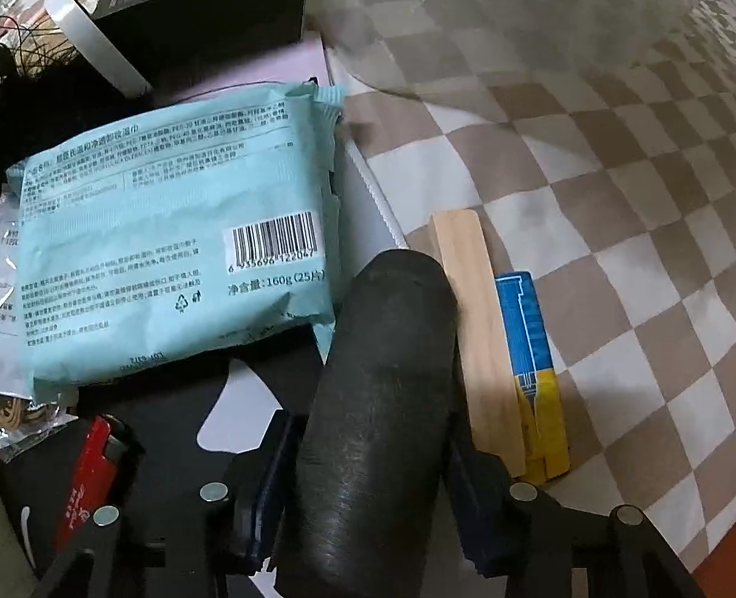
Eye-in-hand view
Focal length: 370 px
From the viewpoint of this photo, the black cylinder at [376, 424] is 9.3 centimeters away.
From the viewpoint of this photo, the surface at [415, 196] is 14.1 centimeters away.
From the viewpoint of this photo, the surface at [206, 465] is 11.9 centimeters away.
